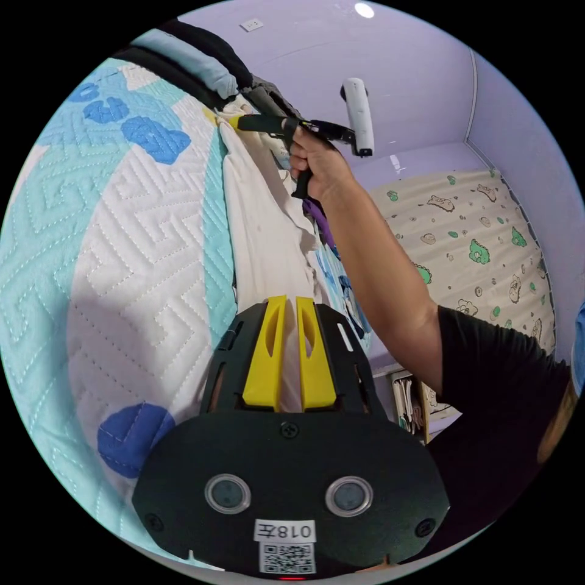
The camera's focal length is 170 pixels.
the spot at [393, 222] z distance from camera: 115.4 centimetres
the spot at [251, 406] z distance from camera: 6.0 centimetres
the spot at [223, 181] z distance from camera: 15.6 centimetres
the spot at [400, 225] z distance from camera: 112.7 centimetres
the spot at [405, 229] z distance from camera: 110.6 centimetres
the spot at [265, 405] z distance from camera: 6.1 centimetres
